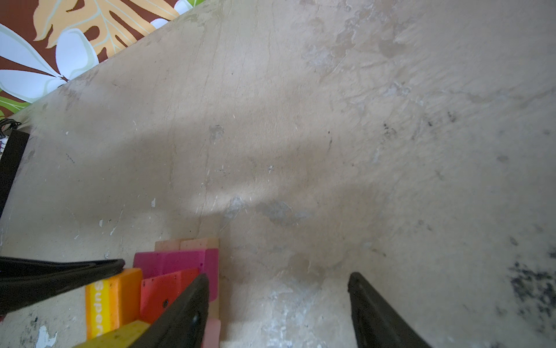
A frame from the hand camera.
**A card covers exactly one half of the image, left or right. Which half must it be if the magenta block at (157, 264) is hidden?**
left

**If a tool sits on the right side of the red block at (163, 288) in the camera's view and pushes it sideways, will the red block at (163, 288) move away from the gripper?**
yes

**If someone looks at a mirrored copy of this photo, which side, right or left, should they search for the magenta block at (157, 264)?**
right

